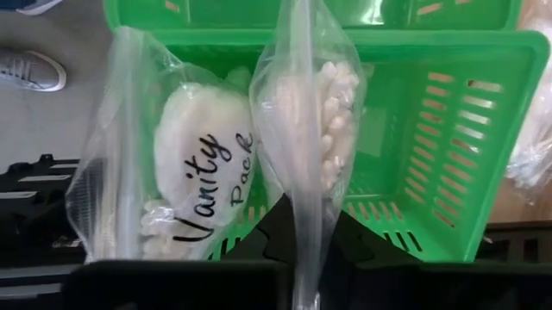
The distance between the camera and the green tray at pixel (x=448, y=112) comes out to 13.9 cm.
The Euclidean distance from the point at (x=257, y=34) to the green tray at pixel (x=448, y=112) measures 10.2 cm.
Measured from the camera, the point at (x=370, y=213) is 17.5 cm away.
The segment joining the point at (x=384, y=133) and the point at (x=492, y=57) has a length of 6.8 cm.
In camera coordinates, the point at (x=257, y=34) has a depth of 10.2 cm.
Relative to the camera, the point at (x=492, y=57) sits at a depth of 11.4 cm.
The depth of the point at (x=384, y=133) is 17.3 cm.
